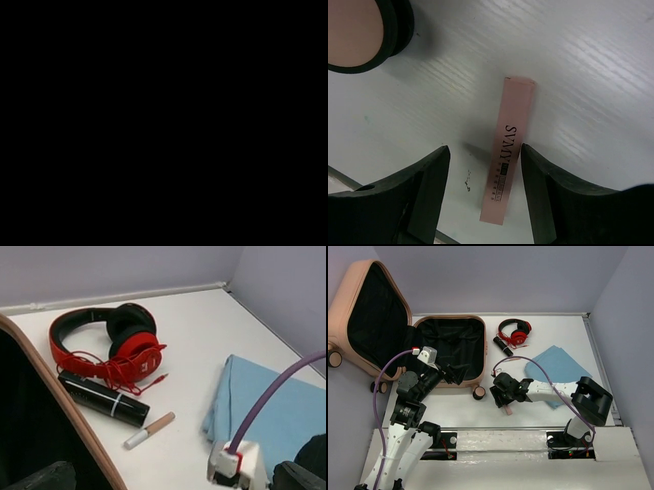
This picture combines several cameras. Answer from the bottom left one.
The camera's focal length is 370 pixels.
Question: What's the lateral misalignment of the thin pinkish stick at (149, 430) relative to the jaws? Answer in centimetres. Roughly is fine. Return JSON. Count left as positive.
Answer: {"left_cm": 5}

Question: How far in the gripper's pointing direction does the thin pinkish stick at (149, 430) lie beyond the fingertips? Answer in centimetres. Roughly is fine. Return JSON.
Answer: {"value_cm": 26}

